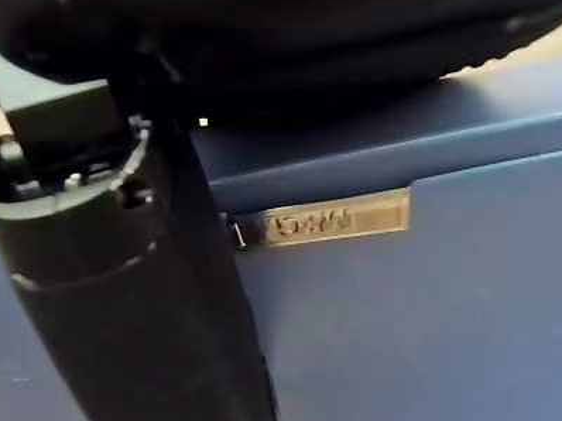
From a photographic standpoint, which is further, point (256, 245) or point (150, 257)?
point (256, 245)

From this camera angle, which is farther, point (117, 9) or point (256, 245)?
point (256, 245)

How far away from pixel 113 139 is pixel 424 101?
0.057 metres

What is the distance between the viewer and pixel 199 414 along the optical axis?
0.246 ft

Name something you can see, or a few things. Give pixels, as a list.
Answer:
- blue folder [462, 352]

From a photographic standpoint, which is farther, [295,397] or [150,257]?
[295,397]

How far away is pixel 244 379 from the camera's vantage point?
0.257ft

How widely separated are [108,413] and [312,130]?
64 millimetres

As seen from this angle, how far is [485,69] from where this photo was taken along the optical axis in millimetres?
90

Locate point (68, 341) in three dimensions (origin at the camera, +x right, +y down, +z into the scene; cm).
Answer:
(-3.3, 2.0, 6.3)

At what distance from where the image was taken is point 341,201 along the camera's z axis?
0.083 metres

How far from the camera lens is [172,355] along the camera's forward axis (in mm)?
67

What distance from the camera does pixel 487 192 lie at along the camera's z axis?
0.275 ft

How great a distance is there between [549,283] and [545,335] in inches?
0.63

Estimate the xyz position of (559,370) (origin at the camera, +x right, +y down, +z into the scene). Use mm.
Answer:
(66, 39, 110)

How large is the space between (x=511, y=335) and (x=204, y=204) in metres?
0.080

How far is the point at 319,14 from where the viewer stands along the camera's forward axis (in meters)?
0.057

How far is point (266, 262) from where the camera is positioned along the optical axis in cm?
9.0
